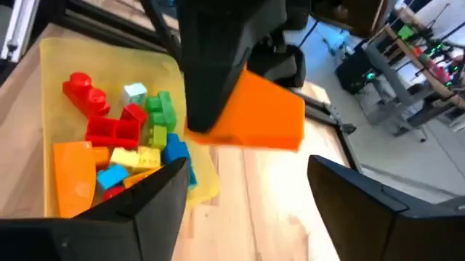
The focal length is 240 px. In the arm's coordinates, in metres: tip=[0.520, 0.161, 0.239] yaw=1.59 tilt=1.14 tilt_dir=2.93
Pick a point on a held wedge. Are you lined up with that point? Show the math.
Held wedge: at (270, 114)
Going straight down, the gripper lands: below the image
Error right in the image ~ 0.000 m
Error up in the image ~ 0.022 m
Image right, in the arm's axes = (cos(yaw), sin(yaw)) = (cos(1.59), sin(1.59)) = (-0.019, 1.000)
Image up, in the arm's axes = (-sin(yaw), cos(yaw)) = (-1.000, -0.019)
Move = error right * image right + error up * image up = 0.000 * (-0.019, 1.000) + 0.022 * (-1.000, -0.019) = (-0.022, 0.000) m
Target = tip + move = (0.520, 0.161) + (-0.022, 0.000) = (0.498, 0.161) m
Length of the move = sqrt((-0.022)**2 + 0.000**2) = 0.022 m
Lined up (within 0.02 m)? 0.022 >= 0.02, so no
